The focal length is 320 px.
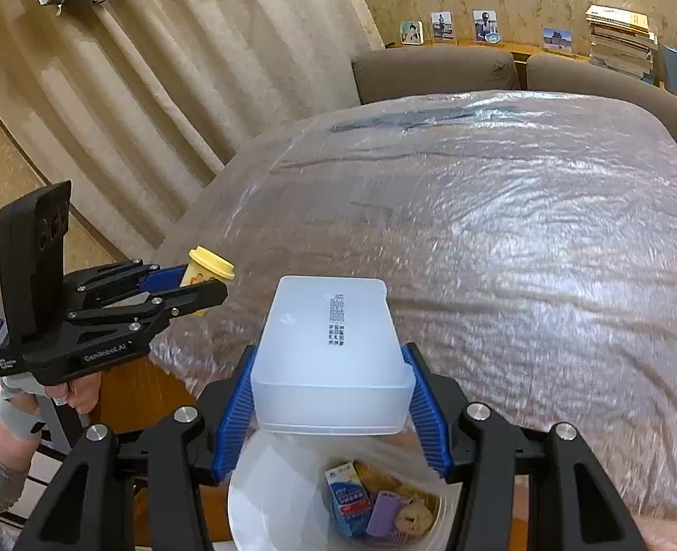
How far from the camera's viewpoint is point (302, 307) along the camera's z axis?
0.14 m

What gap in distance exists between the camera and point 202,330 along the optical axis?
270 mm

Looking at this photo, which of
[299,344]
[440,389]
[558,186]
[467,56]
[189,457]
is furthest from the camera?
[467,56]

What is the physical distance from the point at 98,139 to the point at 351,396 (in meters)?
1.40

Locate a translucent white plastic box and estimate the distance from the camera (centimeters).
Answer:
[330,340], 11.9 centimeters

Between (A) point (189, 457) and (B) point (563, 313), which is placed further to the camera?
(B) point (563, 313)

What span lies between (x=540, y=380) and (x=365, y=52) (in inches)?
67.53

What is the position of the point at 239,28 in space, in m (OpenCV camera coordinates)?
(-0.431, -1.088, 1.020)

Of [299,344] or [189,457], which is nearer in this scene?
[189,457]

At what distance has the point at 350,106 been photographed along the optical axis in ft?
4.99

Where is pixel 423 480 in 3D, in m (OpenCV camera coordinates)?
(0.047, 0.112, 0.143)

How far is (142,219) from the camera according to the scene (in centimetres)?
120.1

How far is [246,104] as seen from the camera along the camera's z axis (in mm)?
1231

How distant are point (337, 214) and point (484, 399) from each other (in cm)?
20.8

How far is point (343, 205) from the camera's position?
299mm

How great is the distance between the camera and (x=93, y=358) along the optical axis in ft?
0.42

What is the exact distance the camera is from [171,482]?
52mm

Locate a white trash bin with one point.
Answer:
(271, 537)

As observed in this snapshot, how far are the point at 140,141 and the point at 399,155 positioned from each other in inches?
47.73
